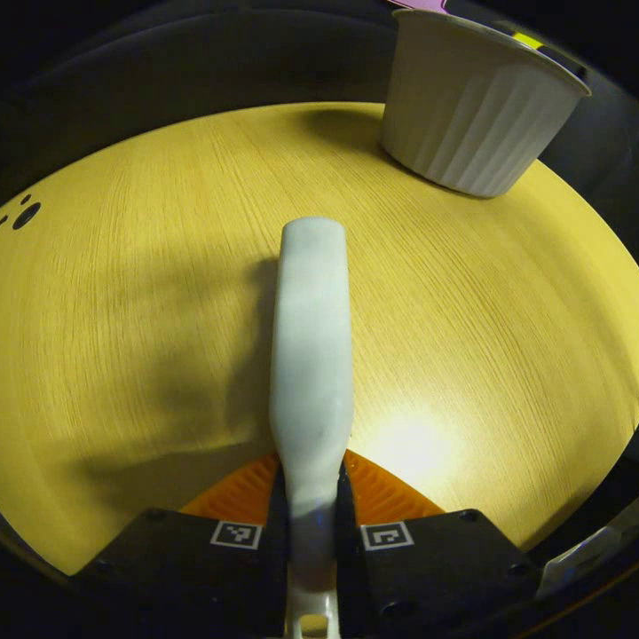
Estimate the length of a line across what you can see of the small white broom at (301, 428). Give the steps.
True size ~ 3.1 cm
Edge pixels: (272, 428), (351, 428)
Apparent size = 351 - 272 = 79 px
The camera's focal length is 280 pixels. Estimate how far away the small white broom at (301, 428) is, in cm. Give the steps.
Depth = focal length * true size / apparent size = 280 * 3.1 / 79 = 11.0 cm
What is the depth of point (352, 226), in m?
0.200
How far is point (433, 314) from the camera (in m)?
0.176
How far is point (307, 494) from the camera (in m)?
0.093
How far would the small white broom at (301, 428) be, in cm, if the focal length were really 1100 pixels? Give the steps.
Depth = focal length * true size / apparent size = 1100 * 3.1 / 79 = 43.2 cm
